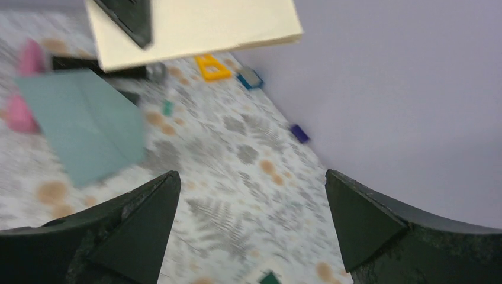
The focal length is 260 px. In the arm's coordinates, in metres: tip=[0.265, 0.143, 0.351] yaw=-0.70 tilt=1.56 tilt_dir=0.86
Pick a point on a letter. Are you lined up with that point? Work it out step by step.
Letter: pixel (195, 23)
Where the gripper would land if lowered straight down: below the picture
Offset right in the picture ≈ -0.054 m
Offset up in the picture ≈ 0.154 m
Picture right, in the arm's axes = (cos(yaw), sin(yaw)) = (cos(-0.70), sin(-0.70)) = (0.765, -0.644)
Picture up, in the arm's axes = (-sin(yaw), cos(yaw)) = (0.644, 0.765)
Move = offset right × picture right + offset up × picture up = -0.054 × (0.765, -0.644) + 0.154 × (0.644, 0.765) = (0.058, 0.153) m
Target = tip + move = (0.265, 0.143) + (0.058, 0.153) = (0.323, 0.296) m
Length of the move = √(0.058² + 0.153²) = 0.164 m
Lined up (within 0.02 m)? 0.164 ≥ 0.02, so no
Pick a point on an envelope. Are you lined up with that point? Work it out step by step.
Envelope: pixel (83, 124)
Where the gripper would land if lowered straight down: below the picture
Offset right in the picture ≈ -0.196 m
Offset up in the picture ≈ 0.242 m
Picture right, in the arm's axes = (cos(yaw), sin(yaw)) = (cos(-0.70), sin(-0.70)) = (0.765, -0.644)
Picture up, in the arm's axes = (-sin(yaw), cos(yaw)) = (0.644, 0.765)
Move = offset right × picture right + offset up × picture up = -0.196 × (0.765, -0.644) + 0.242 × (0.644, 0.765) = (0.006, 0.311) m
Target = tip + move = (0.265, 0.143) + (0.006, 0.311) = (0.271, 0.454) m
Length of the move = √(0.006² + 0.311²) = 0.311 m
Lined up (within 0.02 m)? 0.311 ≥ 0.02, so no
